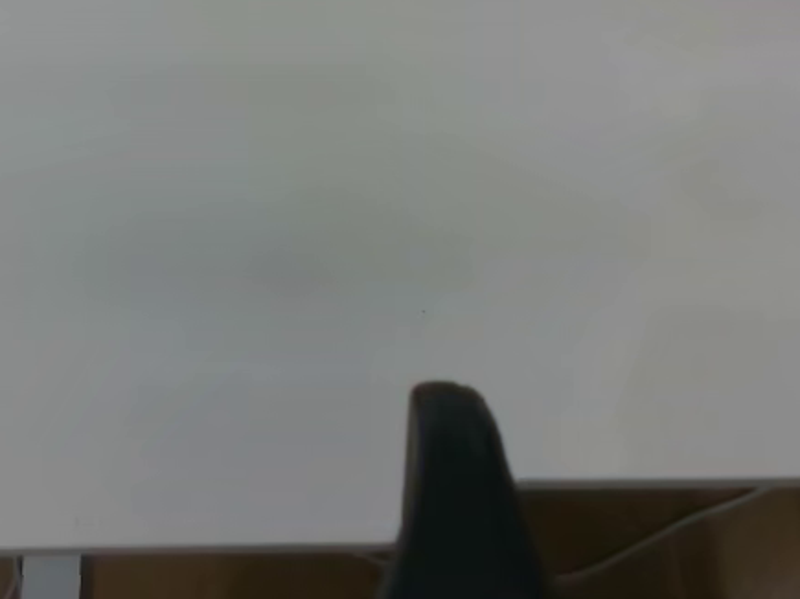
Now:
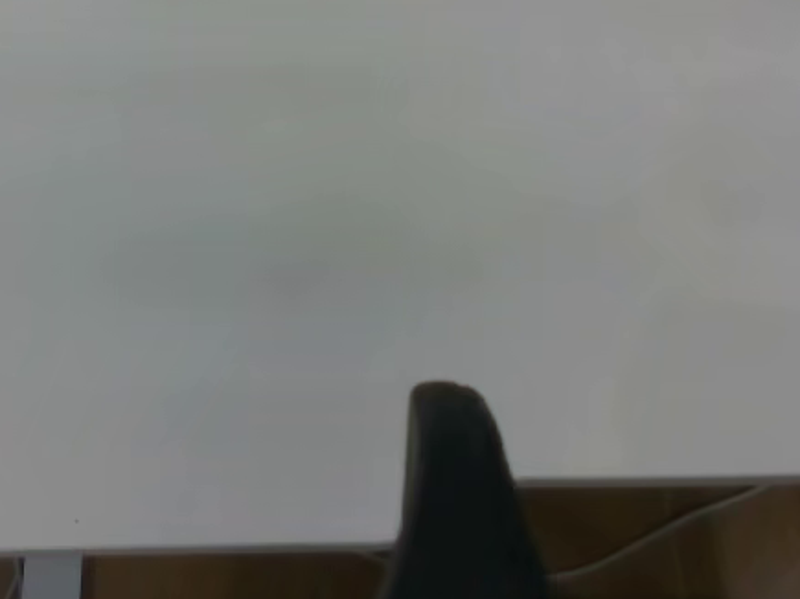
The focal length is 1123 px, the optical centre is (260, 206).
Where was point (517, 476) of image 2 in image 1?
[517, 478]
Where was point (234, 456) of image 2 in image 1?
[232, 456]
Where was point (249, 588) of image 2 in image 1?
[248, 590]
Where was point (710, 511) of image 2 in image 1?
[710, 515]
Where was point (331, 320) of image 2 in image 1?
[331, 321]
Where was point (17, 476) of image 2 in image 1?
[15, 475]
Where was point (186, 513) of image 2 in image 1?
[184, 513]
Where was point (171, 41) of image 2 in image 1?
[172, 41]
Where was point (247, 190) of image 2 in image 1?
[247, 190]
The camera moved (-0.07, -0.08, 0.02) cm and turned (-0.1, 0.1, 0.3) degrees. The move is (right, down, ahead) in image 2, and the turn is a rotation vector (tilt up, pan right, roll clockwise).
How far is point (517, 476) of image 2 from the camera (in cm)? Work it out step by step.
In image 1: (517, 478)
Lens distortion: small
Without the rotation = (517, 478) rotated by (0.1, -0.1, -0.3) degrees = (516, 474)
Shift in y = 474 − 476 = -2 px, too small to triangulate
Estimated depth ≈ 45.7 cm
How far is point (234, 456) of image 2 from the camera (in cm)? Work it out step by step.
In image 1: (232, 456)
Lens distortion: small
Without the rotation = (232, 456) rotated by (0.1, -0.1, -0.3) degrees = (231, 454)
Shift in x = 231 − 234 = -3 px, too small to triangulate
Estimated depth ≈ 46.1 cm
